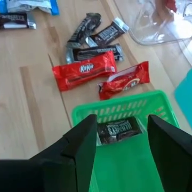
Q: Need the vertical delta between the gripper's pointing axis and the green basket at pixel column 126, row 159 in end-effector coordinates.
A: Offset is 0.101 m down.
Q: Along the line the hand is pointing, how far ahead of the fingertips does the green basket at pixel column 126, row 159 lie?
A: It's 0.084 m.
